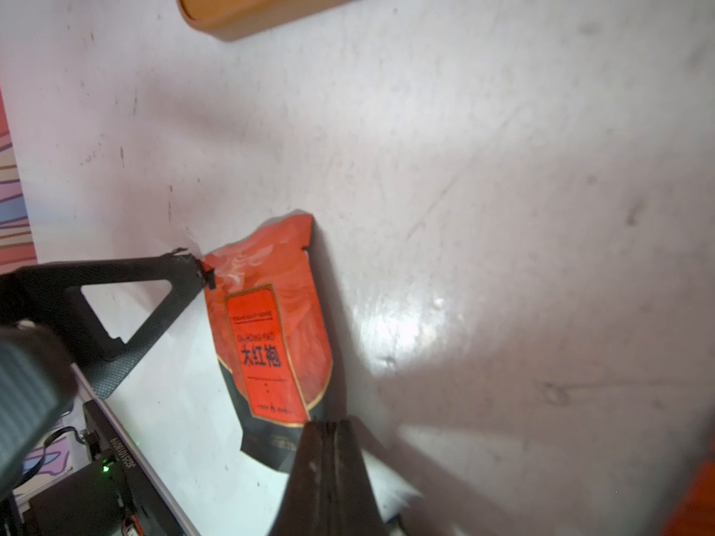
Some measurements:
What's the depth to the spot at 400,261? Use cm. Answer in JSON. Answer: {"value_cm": 8.1}
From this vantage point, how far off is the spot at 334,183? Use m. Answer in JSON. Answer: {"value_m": 0.087}
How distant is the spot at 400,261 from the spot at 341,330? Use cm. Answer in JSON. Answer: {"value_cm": 3.1}
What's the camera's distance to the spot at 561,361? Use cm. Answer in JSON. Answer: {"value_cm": 6.7}
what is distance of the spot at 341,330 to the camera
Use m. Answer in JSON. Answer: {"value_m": 0.098}
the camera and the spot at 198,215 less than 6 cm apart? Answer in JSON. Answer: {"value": false}
